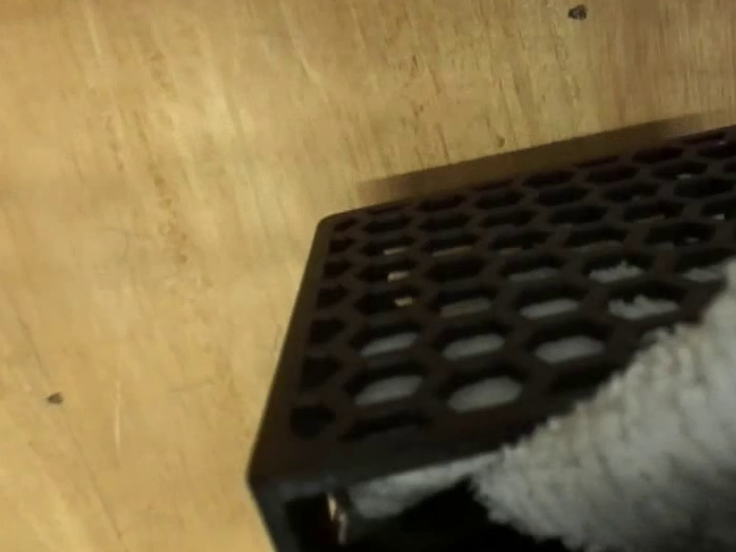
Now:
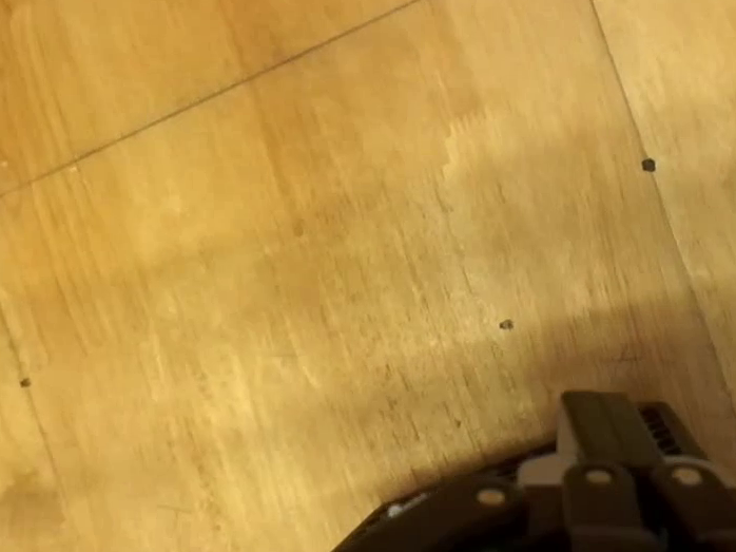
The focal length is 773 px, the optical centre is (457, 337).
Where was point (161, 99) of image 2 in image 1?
out of view
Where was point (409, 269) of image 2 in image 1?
out of view
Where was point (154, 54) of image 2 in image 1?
out of view
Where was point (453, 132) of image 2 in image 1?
out of view
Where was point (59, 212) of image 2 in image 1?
out of view
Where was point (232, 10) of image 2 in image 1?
out of view
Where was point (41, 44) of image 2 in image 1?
out of view
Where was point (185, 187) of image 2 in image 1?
out of view
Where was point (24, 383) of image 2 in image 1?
out of view
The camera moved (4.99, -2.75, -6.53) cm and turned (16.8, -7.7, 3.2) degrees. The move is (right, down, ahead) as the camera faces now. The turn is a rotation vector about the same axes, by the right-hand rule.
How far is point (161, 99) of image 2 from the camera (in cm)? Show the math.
Match in image 1: out of view, so can't triangulate
Depth ≈ 35.4 cm
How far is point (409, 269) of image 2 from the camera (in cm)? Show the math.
Match in image 1: out of view, so can't triangulate
Depth ≈ 33.8 cm
